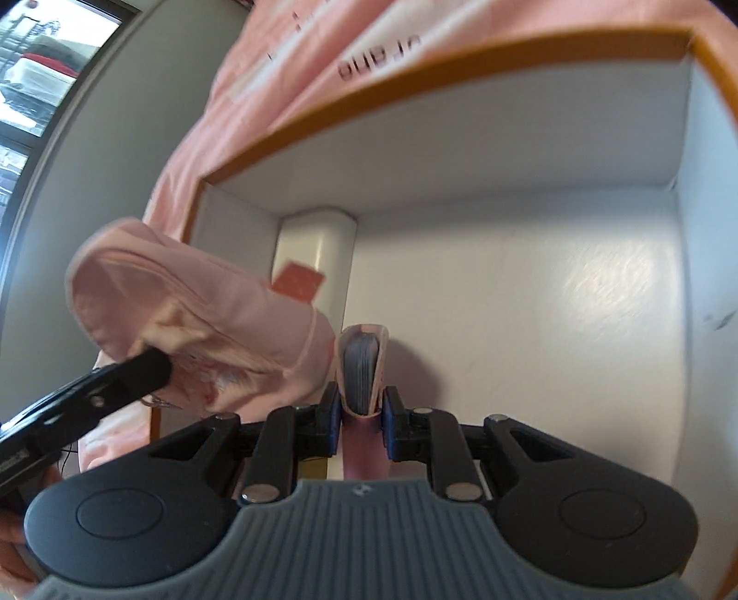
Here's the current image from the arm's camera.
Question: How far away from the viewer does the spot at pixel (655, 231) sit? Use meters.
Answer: 0.126 m

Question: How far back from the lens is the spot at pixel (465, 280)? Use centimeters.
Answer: 19.6 cm

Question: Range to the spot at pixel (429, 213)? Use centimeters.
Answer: 21.4 cm

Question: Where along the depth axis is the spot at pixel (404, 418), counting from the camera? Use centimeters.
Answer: 10.4 cm

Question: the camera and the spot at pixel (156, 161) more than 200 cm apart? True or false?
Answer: False

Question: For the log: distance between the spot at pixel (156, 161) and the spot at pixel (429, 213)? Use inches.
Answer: 52.6 in

